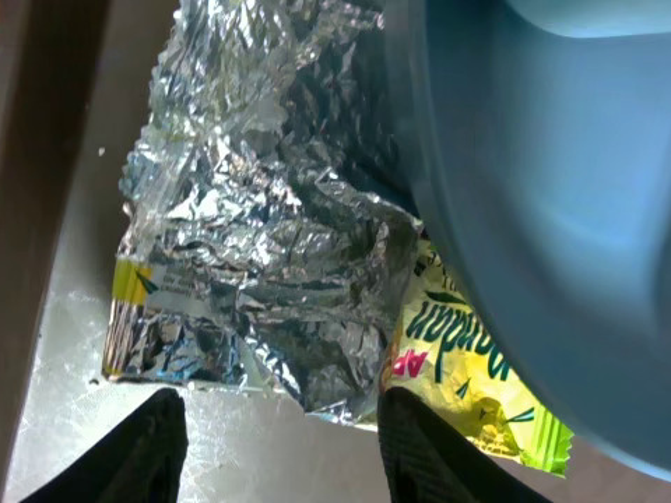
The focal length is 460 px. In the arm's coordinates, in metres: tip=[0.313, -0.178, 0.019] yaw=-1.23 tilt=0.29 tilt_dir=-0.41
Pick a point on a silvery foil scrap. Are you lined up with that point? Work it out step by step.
Silvery foil scrap: at (269, 250)
Spot straight below the gripper: (253, 354)
Offset right in the picture ≈ 0.000 m
Offset up in the picture ≈ 0.034 m
Picture right, in the arm's axes = (cos(yaw), sin(yaw)) = (cos(-1.23), sin(-1.23)) = (0.334, -0.942)
Picture up, in the arm's axes = (-sin(yaw), cos(yaw)) = (0.942, 0.334)
Move = offset right × picture right + offset up × picture up = 0.000 × (0.334, -0.942) + 0.034 × (0.942, 0.334) = (0.032, 0.011) m
New position = tip + move = (0.313, -0.178) + (0.032, 0.011) = (0.345, -0.167) m
Distance to move = √(0.032² + 0.011²) = 0.034 m
Lined up (within 0.02 m)? 0.034 ≥ 0.02, so no
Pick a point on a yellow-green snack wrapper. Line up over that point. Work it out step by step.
Yellow-green snack wrapper: at (446, 362)
Spot straight below the gripper: (253, 354)
Offset right in the picture ≈ 0.050 m
Offset up in the picture ≈ -0.002 m
Picture right, in the arm's axes = (cos(yaw), sin(yaw)) = (cos(-1.23), sin(-1.23)) = (0.334, -0.942)
Picture up, in the arm's axes = (-sin(yaw), cos(yaw)) = (0.942, 0.334)
Move = offset right × picture right + offset up × picture up = 0.050 × (0.334, -0.942) + (-0.002) × (0.942, 0.334) = (0.015, -0.048) m
New position = tip + move = (0.313, -0.178) + (0.015, -0.048) = (0.328, -0.226) m
Distance to move = √(0.015² + (-0.048)²) = 0.050 m
Lined up to begin with (within 0.02 m)? 0.050 ≥ 0.02, so no
